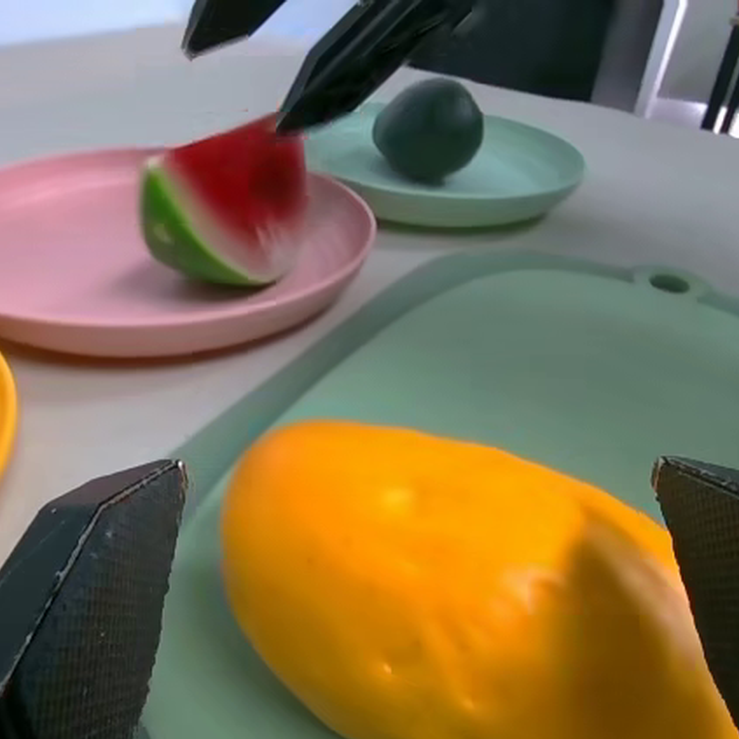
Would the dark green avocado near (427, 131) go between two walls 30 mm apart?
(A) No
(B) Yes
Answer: (A)
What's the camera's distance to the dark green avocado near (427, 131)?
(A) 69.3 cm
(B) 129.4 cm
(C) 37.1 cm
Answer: (C)
